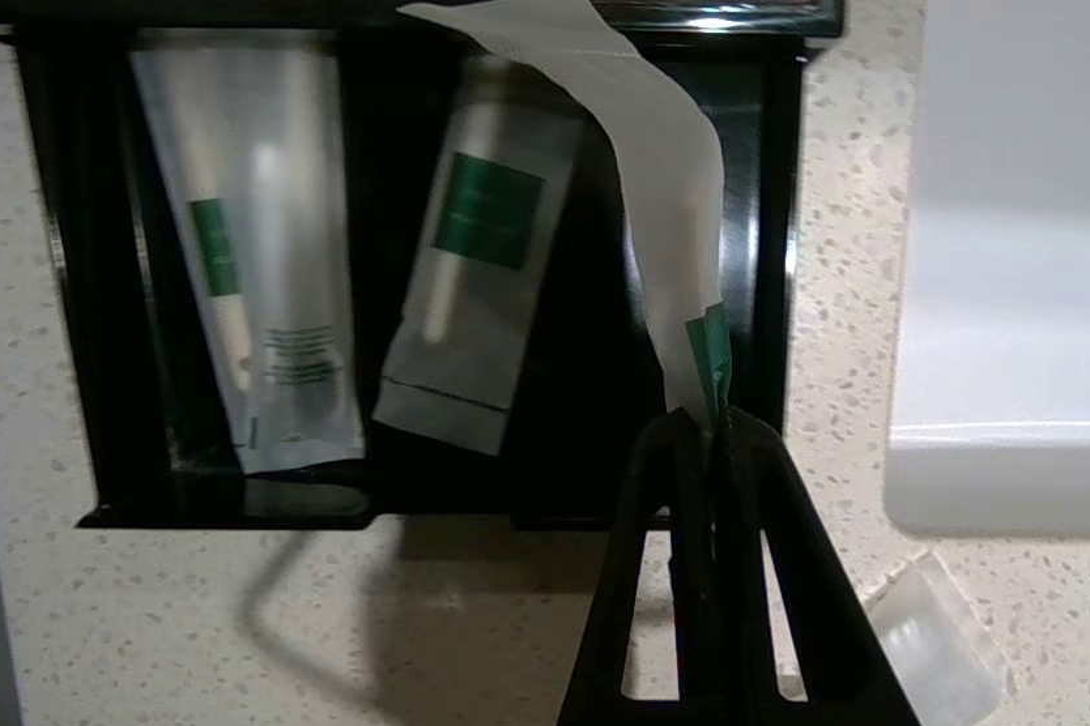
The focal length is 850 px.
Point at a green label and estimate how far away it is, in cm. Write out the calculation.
Pixel: (493, 197)
Edge pixels: (477, 259), (500, 165)
Size in the image = √((500 - 477)² + (259 - 165)²) = 97 px
Actual size ≈ 2.8 cm
Distance from the camera = focal length · actual size / size in the image = 850 · 2.8 / 97 = 24.5 cm
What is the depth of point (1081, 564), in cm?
30.9
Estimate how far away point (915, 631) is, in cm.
30.2
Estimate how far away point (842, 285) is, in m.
0.286
